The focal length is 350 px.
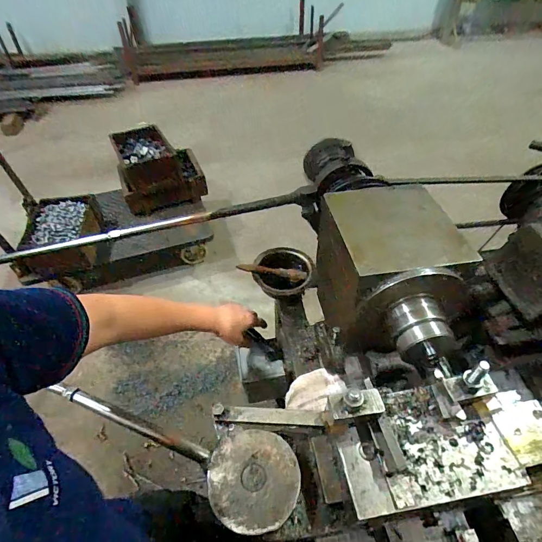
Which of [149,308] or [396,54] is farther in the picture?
[396,54]

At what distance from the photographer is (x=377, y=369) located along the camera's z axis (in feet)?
1.813

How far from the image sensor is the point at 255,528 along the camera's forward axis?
34.8 cm

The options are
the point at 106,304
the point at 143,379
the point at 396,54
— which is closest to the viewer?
the point at 106,304

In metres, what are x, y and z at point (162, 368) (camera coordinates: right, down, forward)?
(-0.452, 0.407, 1.470)

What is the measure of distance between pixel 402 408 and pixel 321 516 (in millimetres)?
144

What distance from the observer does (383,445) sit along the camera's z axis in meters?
0.361

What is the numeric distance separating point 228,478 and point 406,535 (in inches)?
7.66

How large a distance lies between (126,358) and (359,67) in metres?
1.403

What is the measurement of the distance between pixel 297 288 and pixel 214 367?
84.7 centimetres

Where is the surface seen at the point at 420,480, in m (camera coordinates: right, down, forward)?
(0.148, 0.208, 0.350)

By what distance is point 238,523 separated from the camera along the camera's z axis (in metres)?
0.353

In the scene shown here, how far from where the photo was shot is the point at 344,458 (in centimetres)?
36.7

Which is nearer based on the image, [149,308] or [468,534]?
[468,534]

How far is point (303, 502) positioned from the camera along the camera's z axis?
0.391 metres

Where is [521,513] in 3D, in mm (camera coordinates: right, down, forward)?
(269, 260, 378)

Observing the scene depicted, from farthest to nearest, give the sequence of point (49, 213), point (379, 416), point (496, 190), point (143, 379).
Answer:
point (49, 213) → point (143, 379) → point (496, 190) → point (379, 416)

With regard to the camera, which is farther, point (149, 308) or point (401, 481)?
point (149, 308)

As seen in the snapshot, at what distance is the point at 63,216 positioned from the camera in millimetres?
1554

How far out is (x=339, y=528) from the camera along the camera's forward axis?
1.195 feet

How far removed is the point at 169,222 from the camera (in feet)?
2.142

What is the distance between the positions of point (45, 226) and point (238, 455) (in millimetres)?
1527

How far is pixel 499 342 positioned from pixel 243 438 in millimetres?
496
